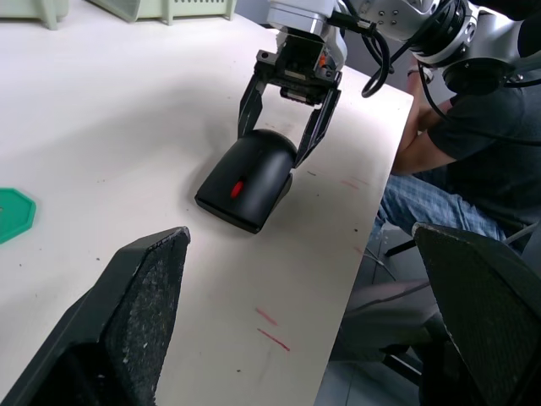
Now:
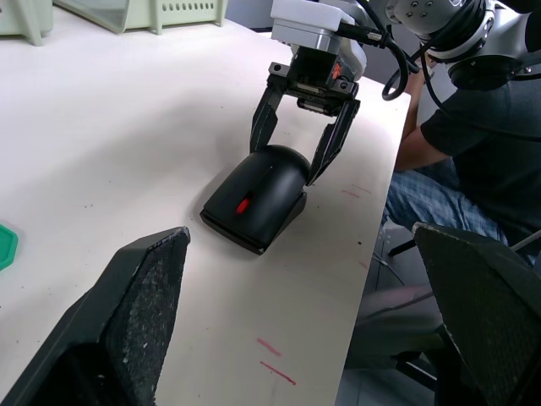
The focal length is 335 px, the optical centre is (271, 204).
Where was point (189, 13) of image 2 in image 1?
[200, 6]
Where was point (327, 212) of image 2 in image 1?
[323, 201]
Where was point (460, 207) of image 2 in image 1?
[460, 209]
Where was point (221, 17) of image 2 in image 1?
[231, 11]
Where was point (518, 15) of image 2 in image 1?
[511, 22]
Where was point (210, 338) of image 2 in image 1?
[207, 305]
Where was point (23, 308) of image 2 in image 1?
[36, 266]
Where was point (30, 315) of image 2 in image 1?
[42, 273]
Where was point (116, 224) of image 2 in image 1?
[123, 199]
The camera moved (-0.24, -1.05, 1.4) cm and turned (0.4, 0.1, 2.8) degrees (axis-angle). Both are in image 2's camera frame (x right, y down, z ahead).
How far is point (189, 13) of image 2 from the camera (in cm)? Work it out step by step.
Match in image 1: (200, 6)
Lens distortion: small
Corrected for the turn = (200, 6) rotated by (-0.4, -0.1, -2.8) degrees = (190, 13)
Parallax in x = 190 − 189 = 1 px, too small to triangulate
Depth ≈ 61.0 cm
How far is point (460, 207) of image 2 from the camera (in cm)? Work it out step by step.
Match in image 1: (460, 209)
Lens distortion: small
Corrected for the turn = (460, 209) rotated by (-0.4, -0.1, -2.8) degrees = (459, 202)
Parallax in y = 202 − 207 = -5 px, too small to triangulate
Depth ≈ 90.1 cm
